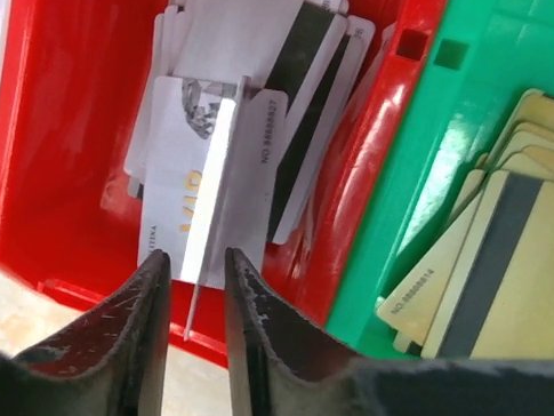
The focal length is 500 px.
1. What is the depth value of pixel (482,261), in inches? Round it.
8
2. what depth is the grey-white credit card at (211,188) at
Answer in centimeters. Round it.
20
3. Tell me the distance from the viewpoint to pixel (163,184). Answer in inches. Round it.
8
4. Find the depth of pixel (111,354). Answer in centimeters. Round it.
8
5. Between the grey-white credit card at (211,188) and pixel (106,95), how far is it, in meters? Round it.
0.06
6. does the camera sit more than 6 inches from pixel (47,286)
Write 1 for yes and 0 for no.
1
